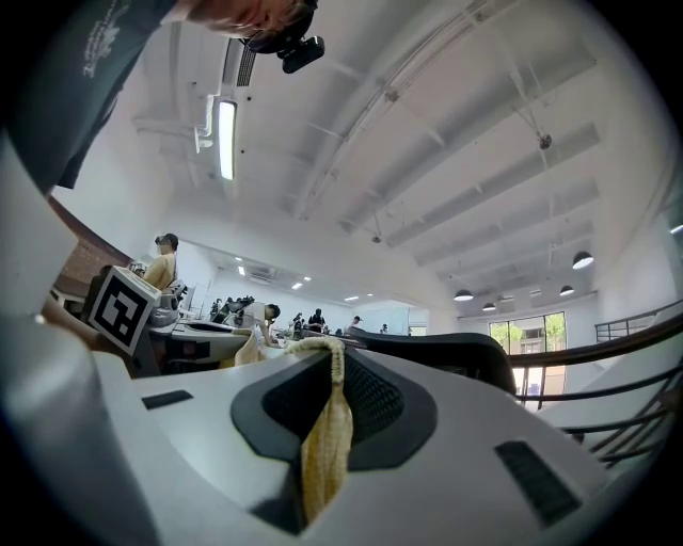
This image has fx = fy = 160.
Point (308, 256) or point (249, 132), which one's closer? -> Point (249, 132) is closer.
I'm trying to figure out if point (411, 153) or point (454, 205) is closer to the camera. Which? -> Going with point (411, 153).
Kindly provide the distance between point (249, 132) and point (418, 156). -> About 2.73 m, straight-line.
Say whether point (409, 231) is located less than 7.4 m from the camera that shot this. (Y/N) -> Y
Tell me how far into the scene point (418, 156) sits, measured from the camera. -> It's 2.15 m away.
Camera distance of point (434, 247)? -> Looks like 4.58 m.
